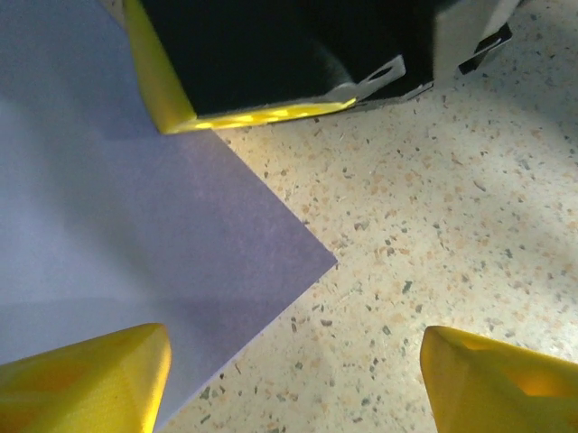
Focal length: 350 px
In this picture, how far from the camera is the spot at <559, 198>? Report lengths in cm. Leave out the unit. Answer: 15.3
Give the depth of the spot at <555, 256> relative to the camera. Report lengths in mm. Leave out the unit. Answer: 147
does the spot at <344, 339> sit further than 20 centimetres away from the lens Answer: no
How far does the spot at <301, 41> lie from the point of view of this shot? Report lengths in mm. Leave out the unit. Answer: 67
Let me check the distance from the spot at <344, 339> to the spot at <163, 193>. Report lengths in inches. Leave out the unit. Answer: 3.2
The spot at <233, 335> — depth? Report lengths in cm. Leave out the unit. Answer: 11.7
